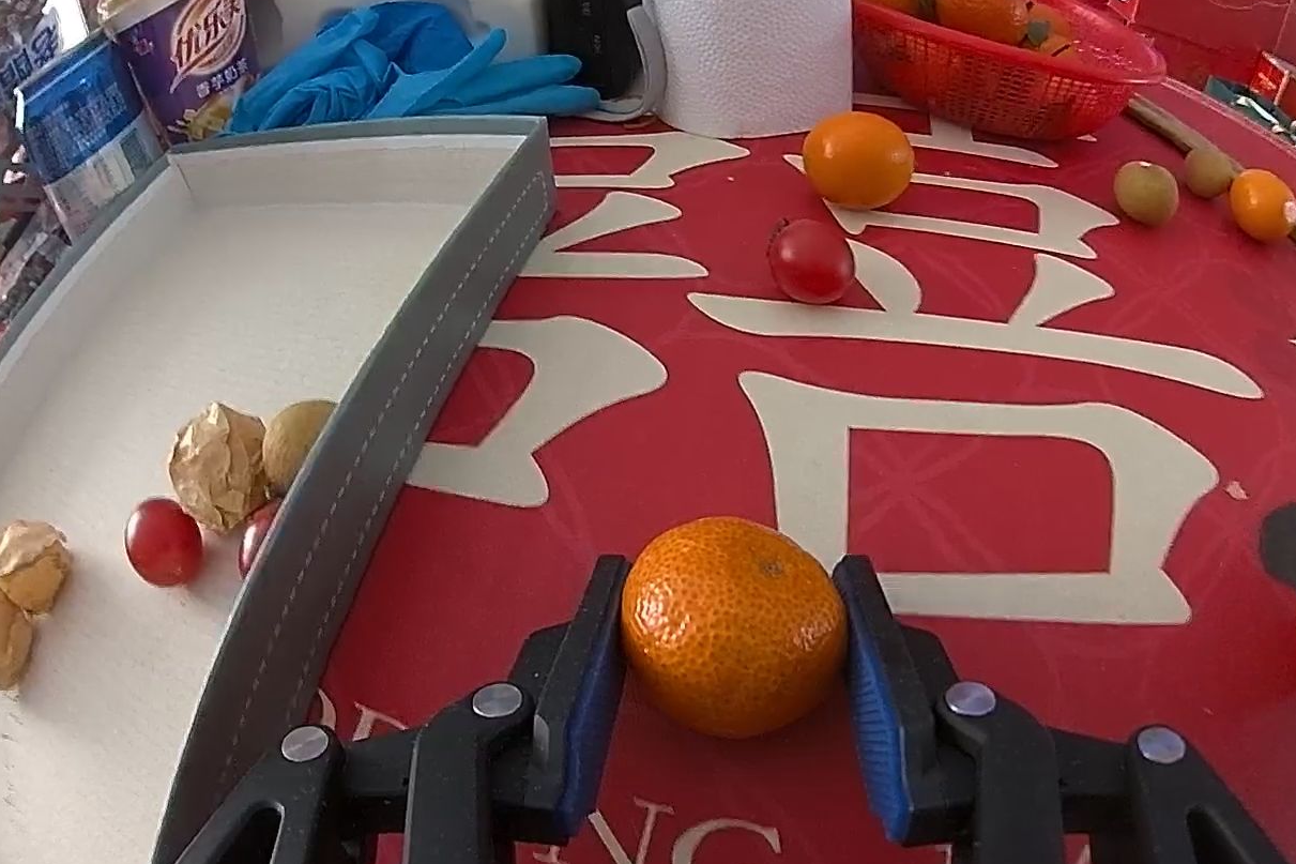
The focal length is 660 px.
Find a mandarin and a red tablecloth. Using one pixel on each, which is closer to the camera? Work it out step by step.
Mandarin: at (734, 625), depth ~ 9.2 cm
Red tablecloth: at (1016, 366), depth ~ 17.0 cm
Comparison: 9.2 < 17.0
Closer: mandarin
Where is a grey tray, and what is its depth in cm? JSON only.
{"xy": [448, 366], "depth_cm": 15.7}
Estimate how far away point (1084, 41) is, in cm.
28.1
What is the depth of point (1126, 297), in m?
0.191
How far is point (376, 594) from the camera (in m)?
0.125
